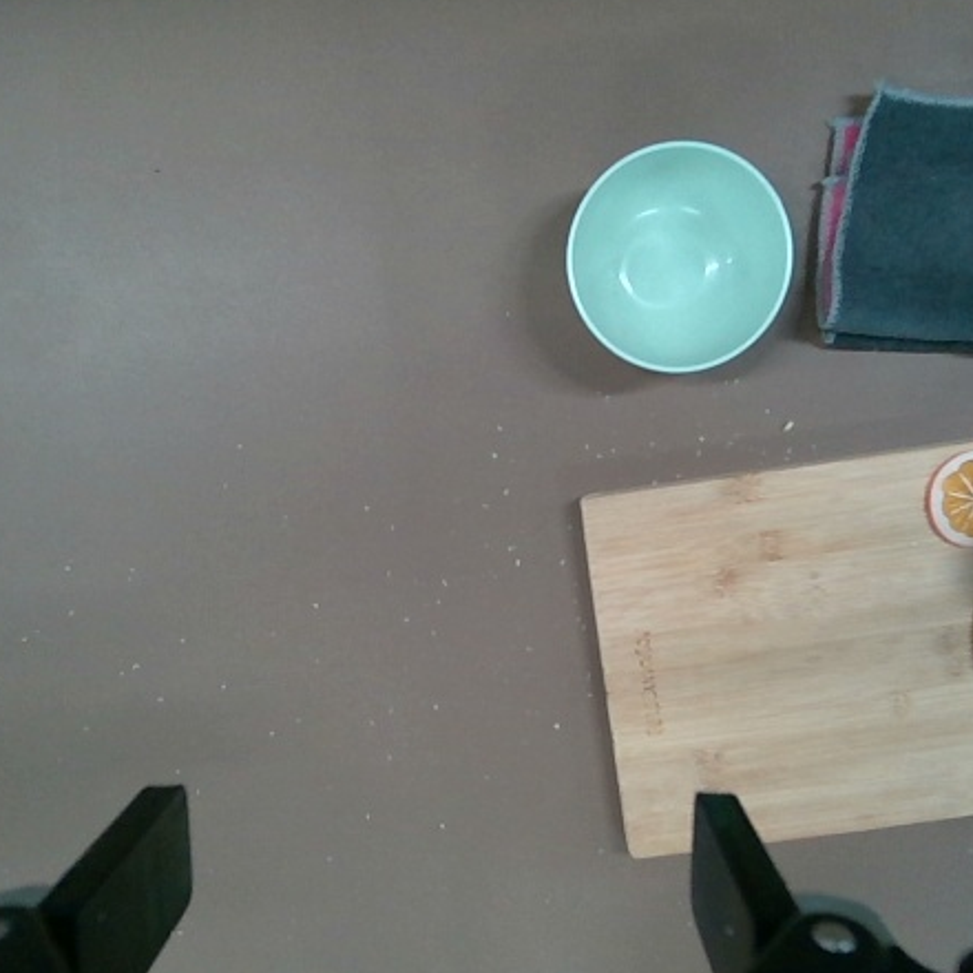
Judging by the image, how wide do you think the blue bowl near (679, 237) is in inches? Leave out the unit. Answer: 4.7
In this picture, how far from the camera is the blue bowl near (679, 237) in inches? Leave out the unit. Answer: 19.2
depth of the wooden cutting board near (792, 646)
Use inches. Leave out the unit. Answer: 20.7
